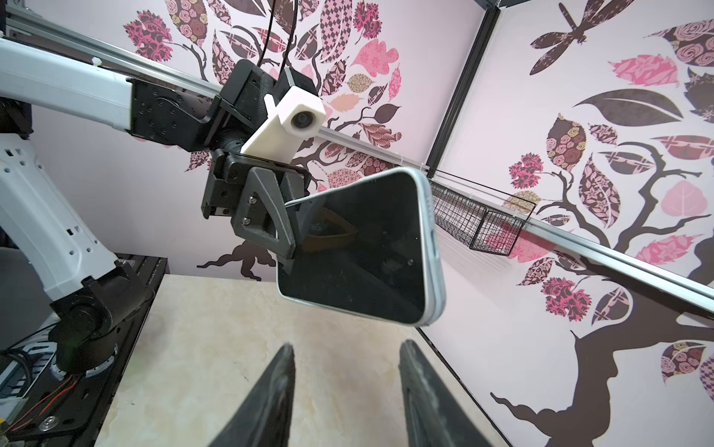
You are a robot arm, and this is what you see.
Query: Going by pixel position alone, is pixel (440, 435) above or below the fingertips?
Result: below
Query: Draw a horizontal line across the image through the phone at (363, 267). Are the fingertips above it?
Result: no
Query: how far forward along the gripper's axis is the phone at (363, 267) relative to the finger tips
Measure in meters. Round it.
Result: 0.05
